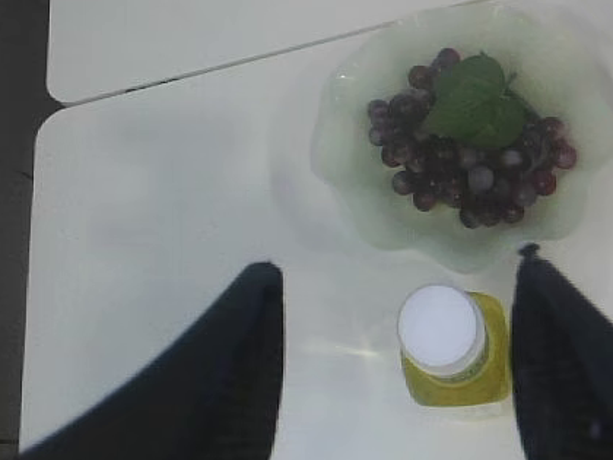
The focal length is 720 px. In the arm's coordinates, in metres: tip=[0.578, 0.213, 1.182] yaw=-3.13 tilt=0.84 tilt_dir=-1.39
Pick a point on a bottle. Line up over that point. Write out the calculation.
Bottle: at (451, 329)
Where the gripper would land: (499, 439)
Gap right in the picture ≈ -0.012 m
Gap up in the picture ≈ 0.037 m
Picture right, in the arm's axes = (cos(yaw), sin(yaw)) = (cos(-3.13), sin(-3.13)) = (-1.000, -0.012)
Picture up, in the arm's axes = (-sin(yaw), cos(yaw)) = (0.012, -1.000)
Move = gap right × picture right + gap up × picture up = -0.012 × (-1.000, -0.012) + 0.037 × (0.012, -1.000) = (0.012, -0.037) m
Target = tip + move = (0.578, 0.213) + (0.012, -0.037) = (0.590, 0.176) m
Distance to move = √(0.012² + (-0.037)²) = 0.039 m
Lined up before moving (within 0.02 m)? 0.039 ≥ 0.02, so no
